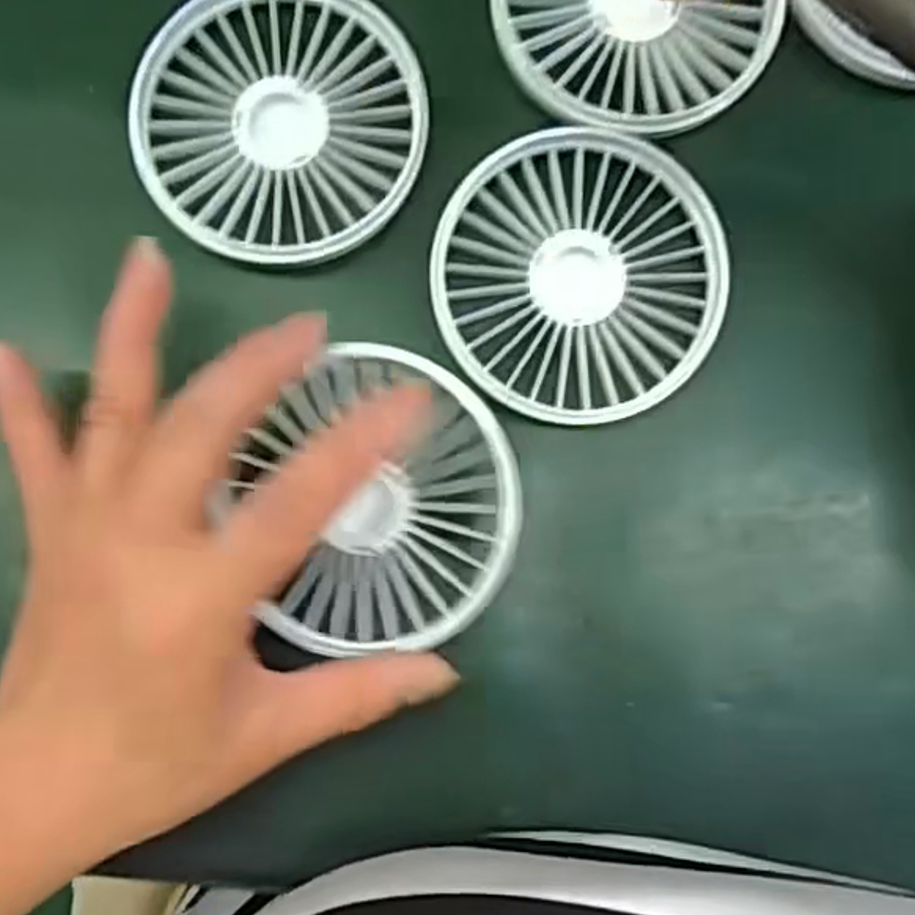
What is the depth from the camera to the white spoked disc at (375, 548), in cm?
28.4
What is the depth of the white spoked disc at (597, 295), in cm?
30.4
